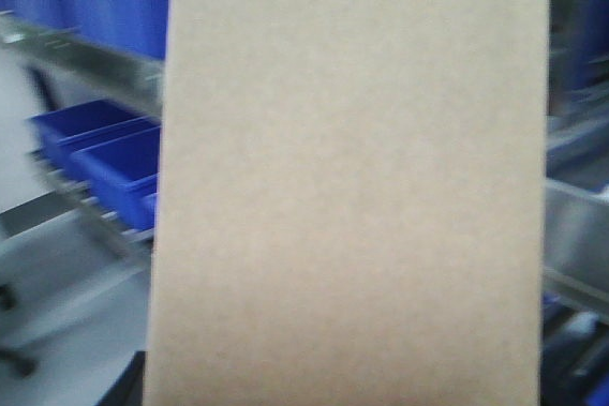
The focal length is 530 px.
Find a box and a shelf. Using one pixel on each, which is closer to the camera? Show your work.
Box: pixel (341, 246), depth ≈ 8.0 cm
Shelf: pixel (604, 258), depth ≈ 43.8 cm
Compare the depths: 8.0 < 43.8
Closer: box
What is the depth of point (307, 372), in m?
0.079
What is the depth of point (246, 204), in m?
0.081
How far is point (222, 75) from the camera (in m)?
0.082
